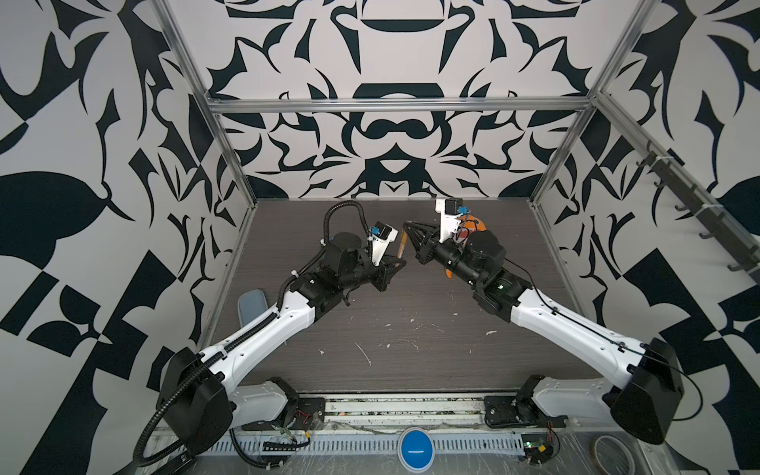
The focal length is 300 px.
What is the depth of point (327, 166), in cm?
116.5
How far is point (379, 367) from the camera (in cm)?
83.2
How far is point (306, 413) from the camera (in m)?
0.746
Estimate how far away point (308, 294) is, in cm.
55.6
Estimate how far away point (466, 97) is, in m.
0.965
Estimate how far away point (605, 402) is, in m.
0.475
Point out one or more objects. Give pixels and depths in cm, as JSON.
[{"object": "grey blue pencil case", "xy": [247, 300], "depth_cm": 92.4}, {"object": "orange shark plush toy", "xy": [470, 223], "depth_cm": 104.3}]
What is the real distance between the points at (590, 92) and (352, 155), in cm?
81.3
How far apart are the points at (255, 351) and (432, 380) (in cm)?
53.0
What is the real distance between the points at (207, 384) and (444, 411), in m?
0.594
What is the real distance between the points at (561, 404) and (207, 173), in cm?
113.5
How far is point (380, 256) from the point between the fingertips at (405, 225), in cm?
10.2
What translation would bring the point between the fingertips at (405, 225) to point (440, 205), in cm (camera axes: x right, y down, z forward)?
6.4, -3.8, -8.8
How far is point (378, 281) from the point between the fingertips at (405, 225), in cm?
14.6
